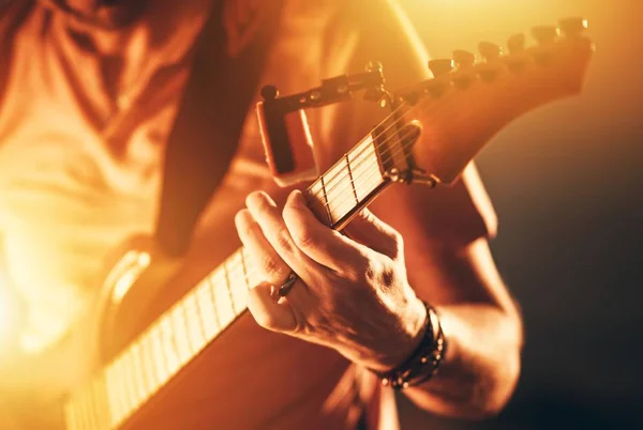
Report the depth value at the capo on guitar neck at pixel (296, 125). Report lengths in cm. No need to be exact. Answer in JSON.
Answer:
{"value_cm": 74}
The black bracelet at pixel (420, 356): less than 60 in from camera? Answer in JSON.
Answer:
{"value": true}
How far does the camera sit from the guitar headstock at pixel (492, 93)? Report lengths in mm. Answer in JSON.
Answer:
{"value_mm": 642}
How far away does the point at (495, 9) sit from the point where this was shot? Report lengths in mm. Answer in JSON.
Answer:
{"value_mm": 972}
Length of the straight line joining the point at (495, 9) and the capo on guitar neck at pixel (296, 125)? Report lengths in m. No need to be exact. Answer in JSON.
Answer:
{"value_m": 0.35}
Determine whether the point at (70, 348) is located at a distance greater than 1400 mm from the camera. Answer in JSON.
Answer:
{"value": false}
